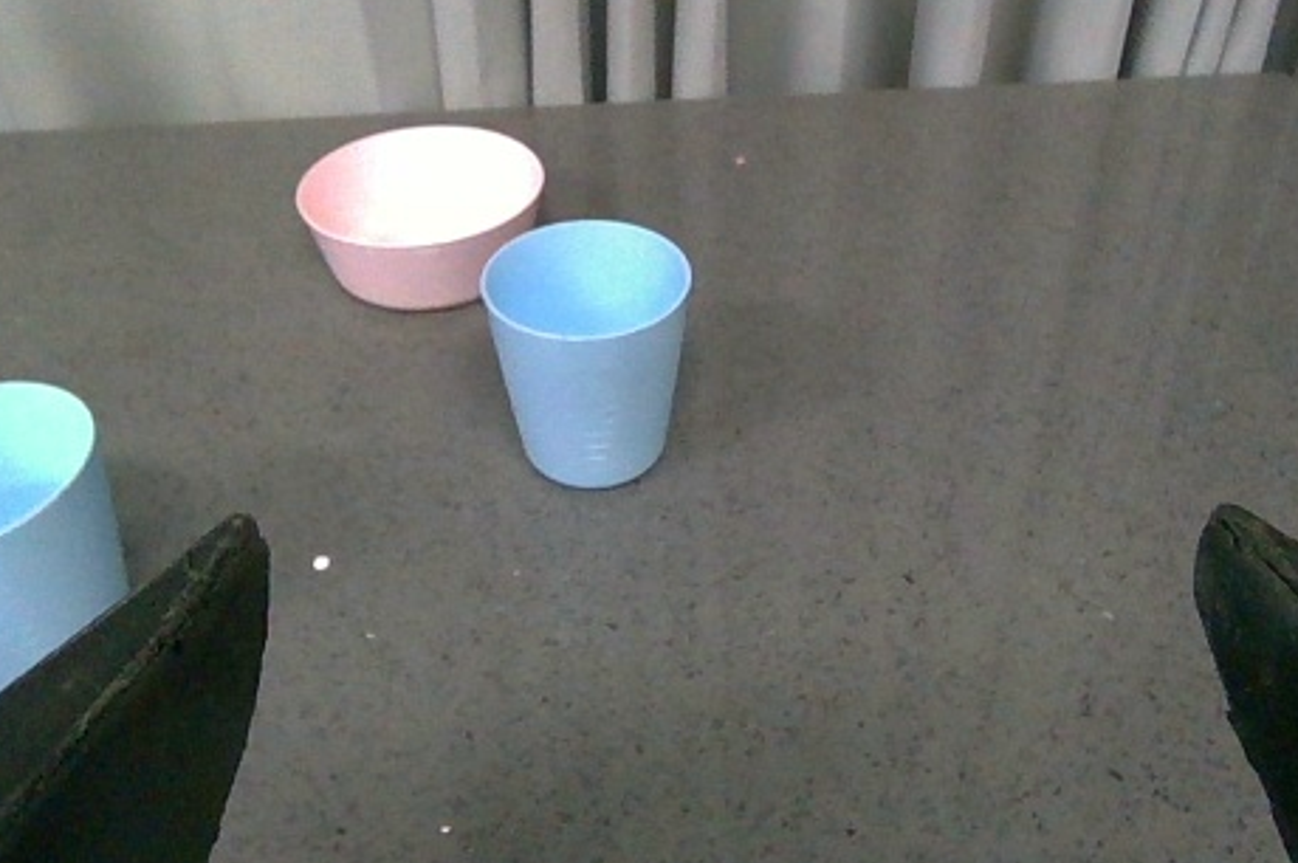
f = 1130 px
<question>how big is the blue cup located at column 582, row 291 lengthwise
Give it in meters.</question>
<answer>0.103 m.</answer>
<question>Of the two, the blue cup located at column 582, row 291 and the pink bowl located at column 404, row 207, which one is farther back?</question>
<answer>My answer is the pink bowl.</answer>
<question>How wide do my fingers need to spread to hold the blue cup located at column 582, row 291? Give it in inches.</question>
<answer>Somewhere near 2.5 in.</answer>
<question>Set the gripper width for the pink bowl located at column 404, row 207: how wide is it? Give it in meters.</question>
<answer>Approximately 0.112 m.</answer>
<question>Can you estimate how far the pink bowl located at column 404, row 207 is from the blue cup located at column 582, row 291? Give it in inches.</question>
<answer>I'd say 7.2 in.</answer>
